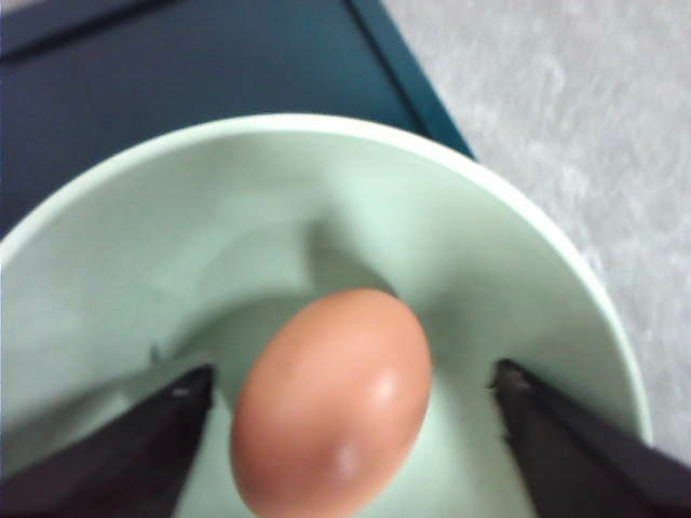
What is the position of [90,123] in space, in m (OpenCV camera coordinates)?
(-0.079, -0.040, 0.146)

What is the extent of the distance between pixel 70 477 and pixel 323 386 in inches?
1.87

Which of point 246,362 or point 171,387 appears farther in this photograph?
point 246,362

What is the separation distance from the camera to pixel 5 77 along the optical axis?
0.143 meters

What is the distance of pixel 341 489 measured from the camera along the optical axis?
104 millimetres

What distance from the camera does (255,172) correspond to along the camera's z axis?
0.107 meters

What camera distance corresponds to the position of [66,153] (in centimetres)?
14.3

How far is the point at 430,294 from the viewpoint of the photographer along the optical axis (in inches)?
5.44

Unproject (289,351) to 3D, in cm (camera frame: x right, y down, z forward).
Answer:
(-1.6, 2.1, 11.3)

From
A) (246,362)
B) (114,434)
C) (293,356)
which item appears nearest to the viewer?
(114,434)

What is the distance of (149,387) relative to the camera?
13.0 cm

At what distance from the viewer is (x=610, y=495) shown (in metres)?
0.079

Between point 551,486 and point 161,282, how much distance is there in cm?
9.7

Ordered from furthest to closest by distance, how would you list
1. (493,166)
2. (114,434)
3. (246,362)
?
(493,166), (246,362), (114,434)

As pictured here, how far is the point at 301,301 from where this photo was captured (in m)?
0.146

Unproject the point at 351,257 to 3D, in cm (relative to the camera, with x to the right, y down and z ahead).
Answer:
(-0.2, 0.0, 13.9)

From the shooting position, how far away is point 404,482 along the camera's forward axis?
142mm

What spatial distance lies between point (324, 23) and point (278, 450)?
0.133 metres

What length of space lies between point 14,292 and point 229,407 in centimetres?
6.7

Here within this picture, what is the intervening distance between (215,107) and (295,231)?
54mm

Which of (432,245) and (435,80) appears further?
(435,80)

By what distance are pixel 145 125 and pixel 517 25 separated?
0.444ft

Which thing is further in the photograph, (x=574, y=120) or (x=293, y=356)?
(x=574, y=120)
